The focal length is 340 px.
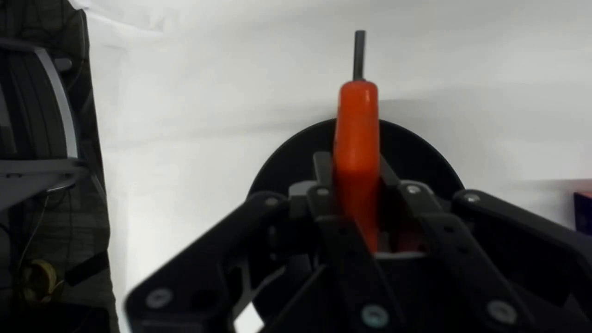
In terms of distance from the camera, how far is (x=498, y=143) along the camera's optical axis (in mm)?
290

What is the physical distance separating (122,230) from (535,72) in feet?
1.530

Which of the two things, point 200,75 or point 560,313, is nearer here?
point 560,313

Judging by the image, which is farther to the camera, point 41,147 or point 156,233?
point 41,147

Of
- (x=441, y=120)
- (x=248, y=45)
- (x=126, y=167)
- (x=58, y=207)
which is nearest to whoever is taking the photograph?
(x=441, y=120)

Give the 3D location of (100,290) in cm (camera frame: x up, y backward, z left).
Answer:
(-51.3, -141.9, 82.4)

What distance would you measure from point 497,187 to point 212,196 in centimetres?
28.9

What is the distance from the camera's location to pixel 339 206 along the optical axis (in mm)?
119

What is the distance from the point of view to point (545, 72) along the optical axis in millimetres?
275

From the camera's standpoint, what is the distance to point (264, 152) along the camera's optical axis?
0.368 metres

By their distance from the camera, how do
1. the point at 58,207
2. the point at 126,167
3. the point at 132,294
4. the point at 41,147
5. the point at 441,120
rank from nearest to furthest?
the point at 132,294
the point at 441,120
the point at 126,167
the point at 41,147
the point at 58,207

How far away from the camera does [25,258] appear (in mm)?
1571

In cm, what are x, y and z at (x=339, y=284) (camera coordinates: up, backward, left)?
(-2.6, -7.6, -0.9)

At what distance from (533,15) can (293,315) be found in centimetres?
31.8

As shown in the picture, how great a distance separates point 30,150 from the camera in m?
0.856

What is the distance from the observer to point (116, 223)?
1.396 feet

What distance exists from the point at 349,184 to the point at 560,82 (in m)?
0.240

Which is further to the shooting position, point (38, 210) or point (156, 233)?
point (38, 210)

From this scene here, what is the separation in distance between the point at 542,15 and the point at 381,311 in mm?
312

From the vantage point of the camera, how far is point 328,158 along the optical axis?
16.3 cm

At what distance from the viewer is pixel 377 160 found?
14.8 cm

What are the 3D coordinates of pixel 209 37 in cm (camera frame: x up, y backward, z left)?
(14.3, -37.0, 9.6)

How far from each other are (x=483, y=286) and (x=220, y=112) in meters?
0.343
